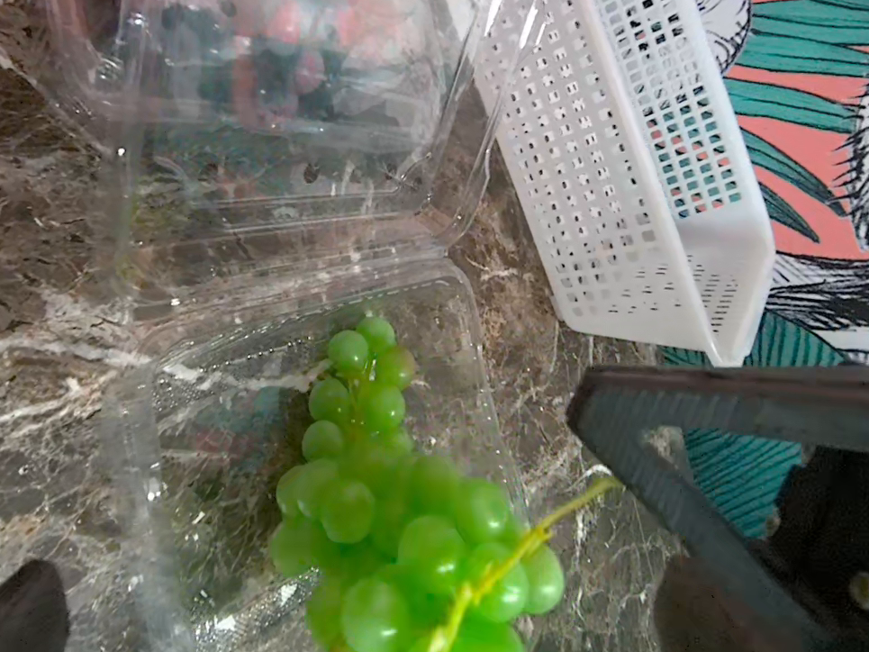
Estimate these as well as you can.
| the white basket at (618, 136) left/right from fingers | Right by 15.3 centimetres |
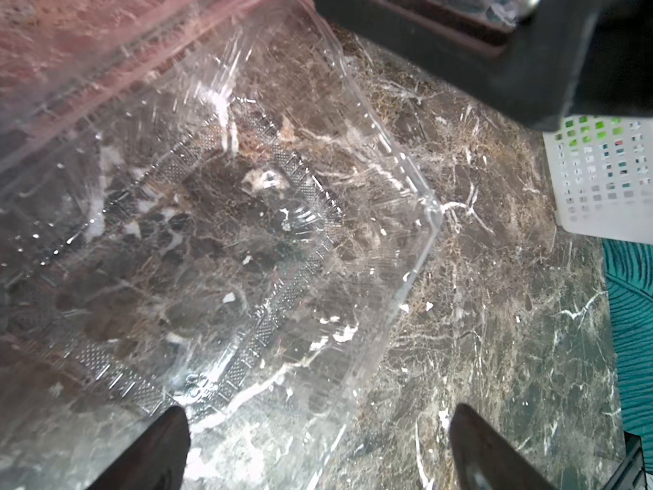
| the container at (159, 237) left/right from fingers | Left by 6.9 centimetres |
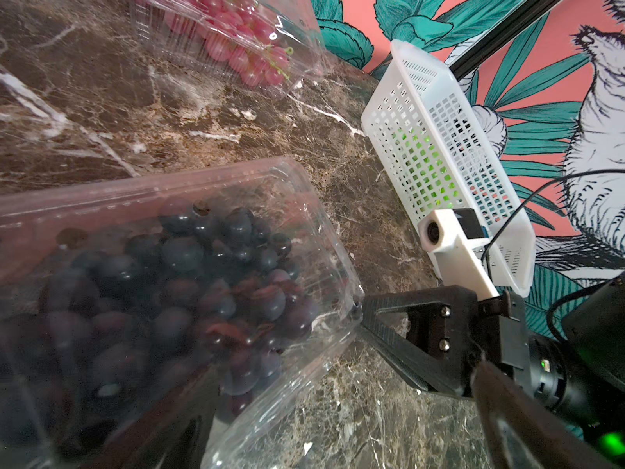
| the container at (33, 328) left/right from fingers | Left by 11.9 centimetres |
